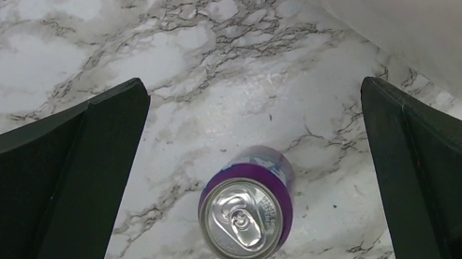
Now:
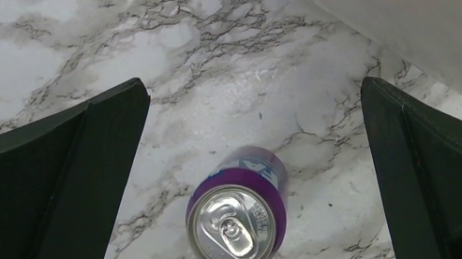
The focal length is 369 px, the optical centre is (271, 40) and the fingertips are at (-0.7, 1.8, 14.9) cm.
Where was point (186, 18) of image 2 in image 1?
[203, 21]
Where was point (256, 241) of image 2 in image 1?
[264, 233]
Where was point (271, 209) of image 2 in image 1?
[279, 203]
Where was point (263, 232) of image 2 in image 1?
[271, 224]
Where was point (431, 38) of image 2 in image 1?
[436, 46]
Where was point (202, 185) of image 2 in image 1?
[214, 178]
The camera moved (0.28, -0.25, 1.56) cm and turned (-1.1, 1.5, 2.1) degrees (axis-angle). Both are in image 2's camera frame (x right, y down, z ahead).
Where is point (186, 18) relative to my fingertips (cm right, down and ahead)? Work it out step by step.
In image 1: (203, 21)
Lens distortion: small
With the camera's turn undone = (203, 21) rotated by (1.1, -1.5, -2.1) degrees = (192, 16)
Shift in x = 192 - 186 = 6 px, too small to triangulate
Depth by eye ~ 35.6 cm
Right of the camera = (x - centre x) * depth / focal length = (186 - 271) * 35.6 / 369 = -8.2 cm
Down from the camera = (y - centre y) * depth / focal length = (18 - 40) * 35.6 / 369 = -2.1 cm
From the fingertips = (right, down, depth) - fingertips = (-8.2, -2.1, 35.6) - (-0.7, 1.8, 14.9) = (-7.5, -3.9, 20.7) cm
Between the fingers? no
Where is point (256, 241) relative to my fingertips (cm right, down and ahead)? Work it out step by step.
In image 1: (264, 233)
Lens distortion: small, but the parallax is too slight for a reliable depth
Depth by eye ~ 21.9 cm
Right of the camera ~ -0.9 cm
Down from the camera ~ 12.1 cm
From the fingertips = (right, down, depth) - fingertips = (-0.9, 12.1, 21.9) - (-0.7, 1.8, 14.9) = (-0.2, 10.3, 7.0) cm
Between the fingers? no
